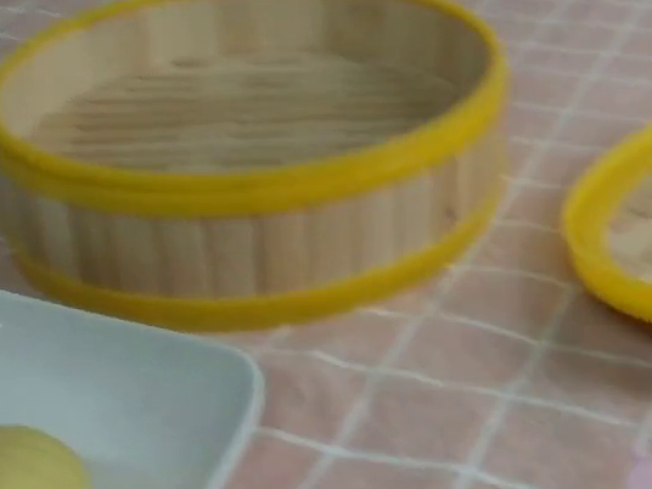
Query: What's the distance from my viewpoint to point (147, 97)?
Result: 22.3 inches
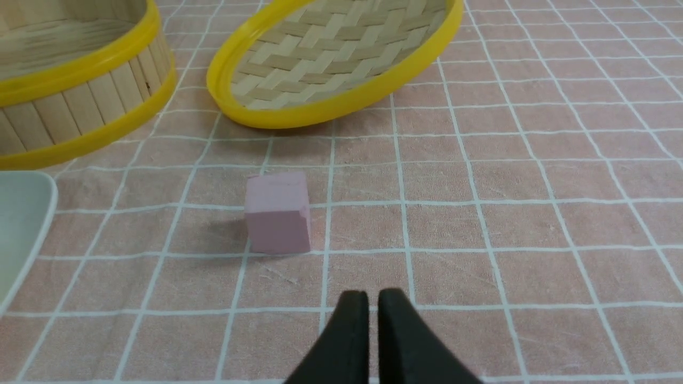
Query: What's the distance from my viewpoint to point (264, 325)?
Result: 10.0 inches
